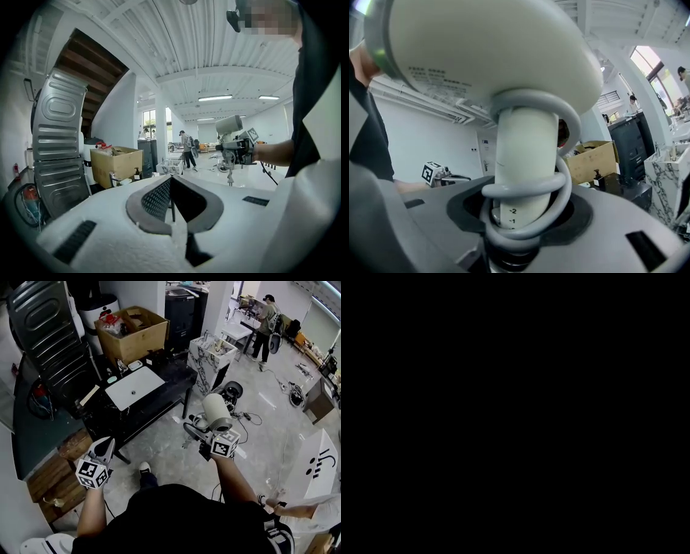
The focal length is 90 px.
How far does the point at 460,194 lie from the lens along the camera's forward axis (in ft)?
0.191

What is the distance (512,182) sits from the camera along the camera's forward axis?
0.063 meters

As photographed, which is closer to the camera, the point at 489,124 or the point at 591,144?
the point at 591,144

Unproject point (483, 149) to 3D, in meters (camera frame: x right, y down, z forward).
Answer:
(-1.166, 0.439, 2.868)

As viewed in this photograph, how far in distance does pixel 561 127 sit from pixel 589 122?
1423mm

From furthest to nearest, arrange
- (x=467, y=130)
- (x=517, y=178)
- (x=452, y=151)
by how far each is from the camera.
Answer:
1. (x=467, y=130)
2. (x=452, y=151)
3. (x=517, y=178)

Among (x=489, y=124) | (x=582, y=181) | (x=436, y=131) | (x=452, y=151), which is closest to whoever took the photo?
(x=582, y=181)

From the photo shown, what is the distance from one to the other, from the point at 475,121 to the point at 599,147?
10.124 ft

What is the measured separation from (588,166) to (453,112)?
2.639m

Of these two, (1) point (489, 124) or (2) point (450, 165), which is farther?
(1) point (489, 124)

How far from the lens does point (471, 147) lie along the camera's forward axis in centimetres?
246.5

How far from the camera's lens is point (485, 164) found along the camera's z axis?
8.980 ft

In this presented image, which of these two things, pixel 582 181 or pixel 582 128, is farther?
pixel 582 128

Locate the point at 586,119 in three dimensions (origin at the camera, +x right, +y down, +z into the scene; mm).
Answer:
(1046, -251, 1230)

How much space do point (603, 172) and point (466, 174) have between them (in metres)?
2.616

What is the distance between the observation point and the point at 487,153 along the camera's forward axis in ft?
9.683

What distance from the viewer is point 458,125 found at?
224.6cm

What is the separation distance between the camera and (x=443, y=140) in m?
1.758

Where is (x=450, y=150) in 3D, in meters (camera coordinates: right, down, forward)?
(-1.610, 0.339, 1.862)

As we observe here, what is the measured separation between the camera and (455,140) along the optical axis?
2.060 meters

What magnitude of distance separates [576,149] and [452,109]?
2.424 metres

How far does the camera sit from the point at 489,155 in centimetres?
301.5

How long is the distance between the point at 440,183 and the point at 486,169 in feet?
8.900
